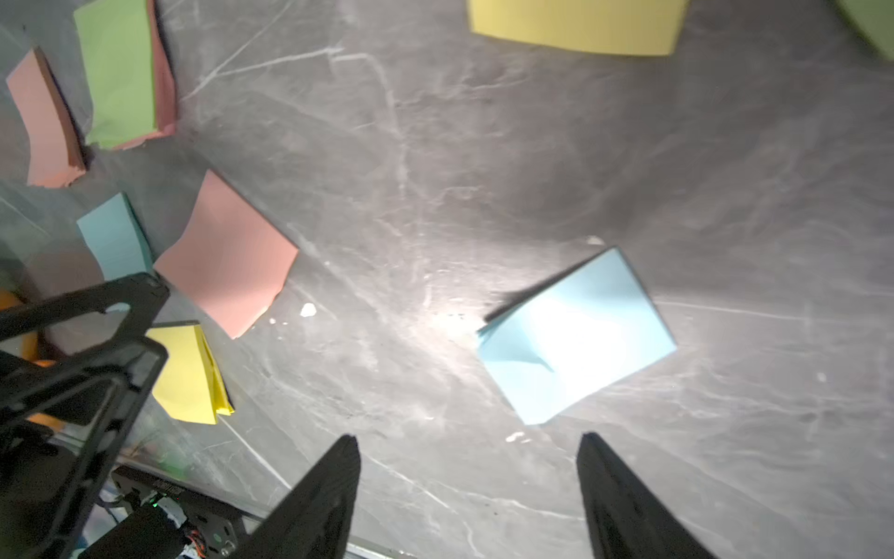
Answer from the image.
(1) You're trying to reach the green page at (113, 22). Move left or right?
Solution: left
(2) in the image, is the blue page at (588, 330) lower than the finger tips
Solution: no
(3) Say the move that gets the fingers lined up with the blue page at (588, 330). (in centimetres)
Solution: right by 5.9 cm / up by 0.1 cm
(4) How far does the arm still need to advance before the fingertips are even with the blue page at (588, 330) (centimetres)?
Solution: 5.7 cm
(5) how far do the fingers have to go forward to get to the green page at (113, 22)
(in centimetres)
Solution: 15.7 cm
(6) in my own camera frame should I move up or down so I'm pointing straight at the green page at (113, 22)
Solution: up
